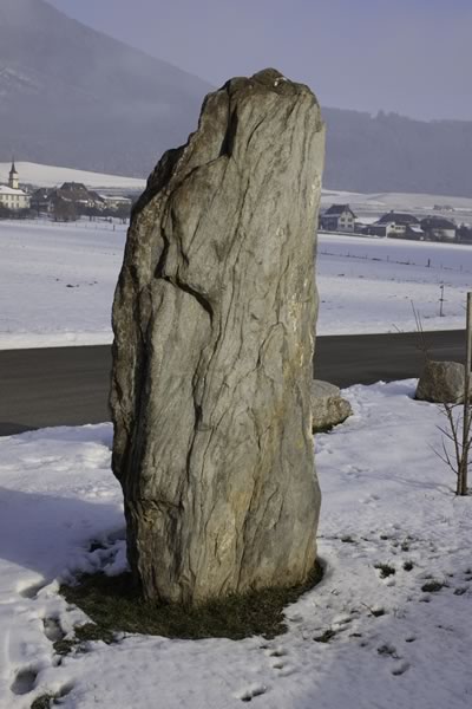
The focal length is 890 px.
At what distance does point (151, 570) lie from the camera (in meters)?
5.30

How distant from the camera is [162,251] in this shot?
17.0 feet

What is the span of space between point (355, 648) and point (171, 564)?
1.15 meters

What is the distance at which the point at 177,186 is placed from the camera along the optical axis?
5145 mm

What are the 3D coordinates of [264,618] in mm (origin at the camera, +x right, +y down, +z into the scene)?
(170, 1551, 5254)

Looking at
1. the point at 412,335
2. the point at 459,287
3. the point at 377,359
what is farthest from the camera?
the point at 459,287

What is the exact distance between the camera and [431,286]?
43719 mm

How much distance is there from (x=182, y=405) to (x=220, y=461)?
0.40m

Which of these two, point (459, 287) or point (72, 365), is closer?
point (72, 365)

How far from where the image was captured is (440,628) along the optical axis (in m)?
5.13

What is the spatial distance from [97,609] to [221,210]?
246 centimetres

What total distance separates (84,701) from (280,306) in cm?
242

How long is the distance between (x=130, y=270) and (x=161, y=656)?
217 cm

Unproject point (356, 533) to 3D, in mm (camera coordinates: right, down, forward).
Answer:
(917, 1355, 6773)

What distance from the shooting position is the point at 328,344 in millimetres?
19266

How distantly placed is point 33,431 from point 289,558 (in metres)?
5.27

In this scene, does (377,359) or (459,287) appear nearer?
(377,359)

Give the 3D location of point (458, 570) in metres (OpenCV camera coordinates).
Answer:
(1.49, 1.44, 5.99)

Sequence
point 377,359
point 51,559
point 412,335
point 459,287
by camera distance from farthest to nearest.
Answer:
point 459,287, point 412,335, point 377,359, point 51,559

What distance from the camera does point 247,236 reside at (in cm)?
516

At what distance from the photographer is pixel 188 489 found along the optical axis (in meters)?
5.15

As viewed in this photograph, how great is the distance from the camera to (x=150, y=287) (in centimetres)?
516

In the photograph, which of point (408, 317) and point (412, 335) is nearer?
point (412, 335)
